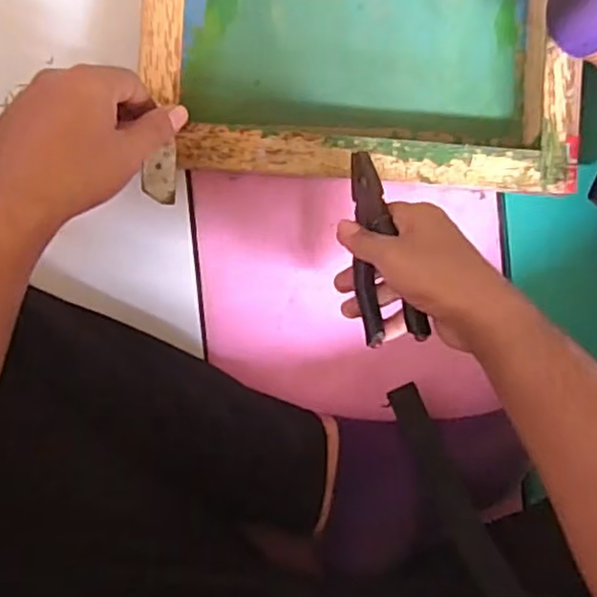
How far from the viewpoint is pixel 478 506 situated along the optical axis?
1.755 ft

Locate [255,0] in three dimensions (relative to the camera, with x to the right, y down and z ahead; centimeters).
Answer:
(-3.7, -25.5, 55.1)

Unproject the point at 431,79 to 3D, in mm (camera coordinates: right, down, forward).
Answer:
(115, -193, 578)

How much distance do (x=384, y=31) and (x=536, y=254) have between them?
25.6 cm

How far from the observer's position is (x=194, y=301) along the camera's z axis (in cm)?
56.9

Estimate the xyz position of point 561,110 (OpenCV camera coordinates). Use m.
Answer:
(0.223, -0.164, 0.572)

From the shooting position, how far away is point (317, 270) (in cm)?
58.6

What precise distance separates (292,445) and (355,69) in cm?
31.6

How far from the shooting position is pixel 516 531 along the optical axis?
513mm

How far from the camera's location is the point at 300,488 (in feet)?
1.77

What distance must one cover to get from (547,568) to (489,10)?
0.45m

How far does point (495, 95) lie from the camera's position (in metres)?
0.59

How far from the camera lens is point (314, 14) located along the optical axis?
1.846 ft

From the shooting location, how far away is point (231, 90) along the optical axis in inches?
21.94

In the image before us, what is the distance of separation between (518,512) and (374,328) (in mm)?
166

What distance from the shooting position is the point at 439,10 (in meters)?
0.57
